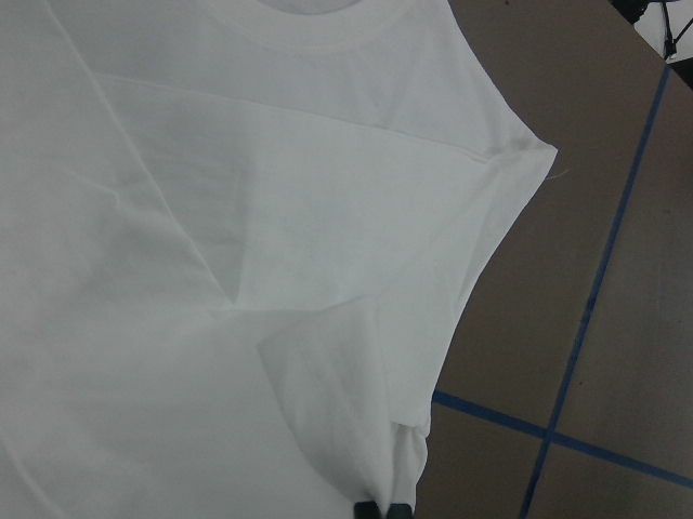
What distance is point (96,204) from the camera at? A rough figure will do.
28cm
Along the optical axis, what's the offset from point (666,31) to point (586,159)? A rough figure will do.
-21cm
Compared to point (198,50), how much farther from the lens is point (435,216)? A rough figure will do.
9cm
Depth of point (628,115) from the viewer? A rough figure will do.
49cm
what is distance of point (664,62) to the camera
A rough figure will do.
52cm
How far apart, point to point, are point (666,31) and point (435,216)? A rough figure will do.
54cm
